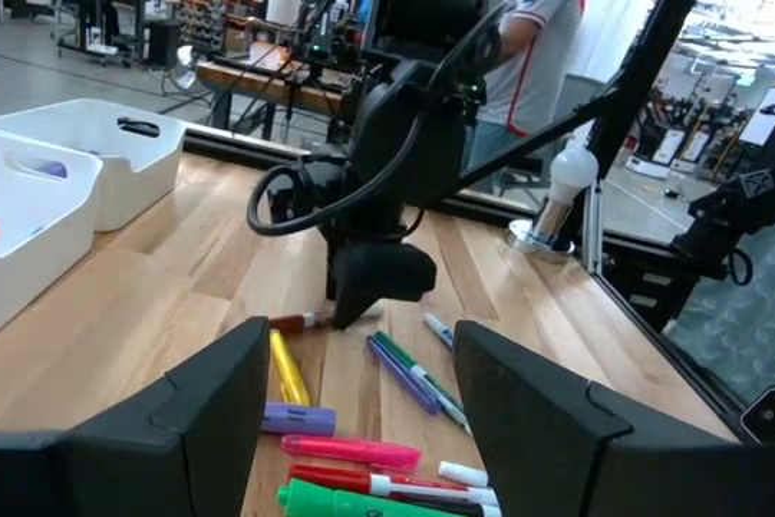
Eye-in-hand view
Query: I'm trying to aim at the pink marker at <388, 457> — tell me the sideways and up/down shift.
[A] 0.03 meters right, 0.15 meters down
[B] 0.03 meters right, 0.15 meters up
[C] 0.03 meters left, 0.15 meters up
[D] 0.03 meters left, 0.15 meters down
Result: A
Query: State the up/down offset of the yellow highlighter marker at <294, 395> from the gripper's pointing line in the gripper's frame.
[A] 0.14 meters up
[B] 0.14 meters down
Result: B
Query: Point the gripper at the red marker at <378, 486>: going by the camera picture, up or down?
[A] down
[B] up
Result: A
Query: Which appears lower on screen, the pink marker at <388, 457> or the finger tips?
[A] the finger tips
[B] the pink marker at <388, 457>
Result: B
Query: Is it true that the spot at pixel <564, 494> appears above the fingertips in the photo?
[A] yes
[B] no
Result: B
